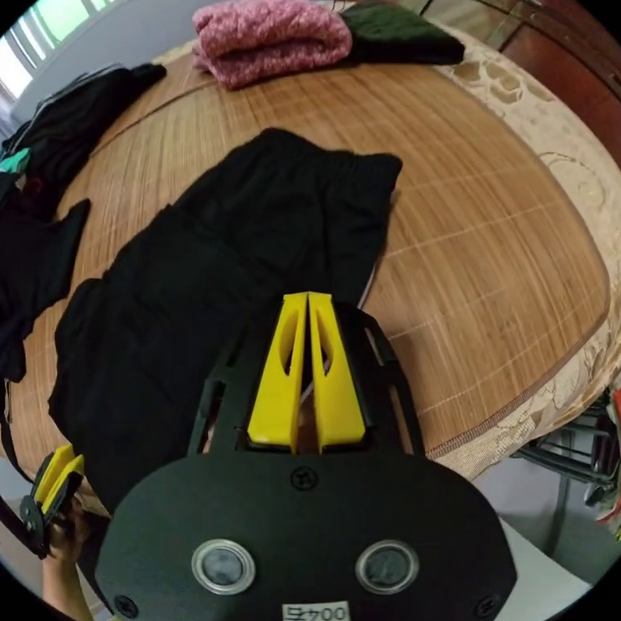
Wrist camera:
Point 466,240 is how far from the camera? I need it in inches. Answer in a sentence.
The depth at point 466,240 is 6.5 inches.

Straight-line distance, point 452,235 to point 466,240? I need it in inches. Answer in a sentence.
Taking depth into account, point 452,235 and point 466,240 are 0.6 inches apart.

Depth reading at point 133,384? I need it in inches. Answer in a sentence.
The depth of point 133,384 is 6.3 inches.

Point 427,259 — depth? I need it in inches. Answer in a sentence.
The range from the camera to point 427,259 is 6.5 inches.

